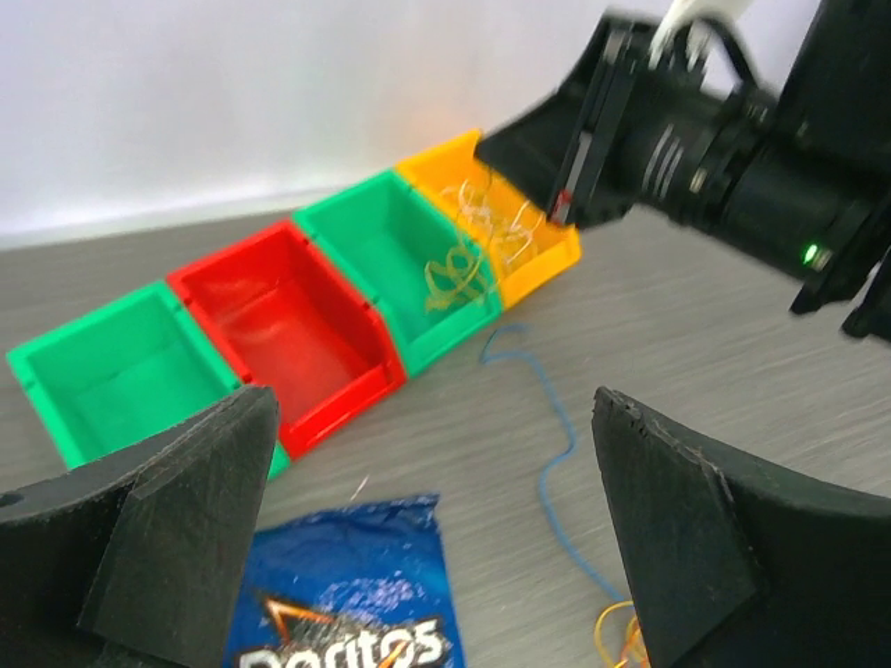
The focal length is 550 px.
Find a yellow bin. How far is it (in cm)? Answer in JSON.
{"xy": [526, 249], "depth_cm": 60.1}
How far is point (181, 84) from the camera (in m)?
0.498
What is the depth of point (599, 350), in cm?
55.9
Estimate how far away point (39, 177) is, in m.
0.525
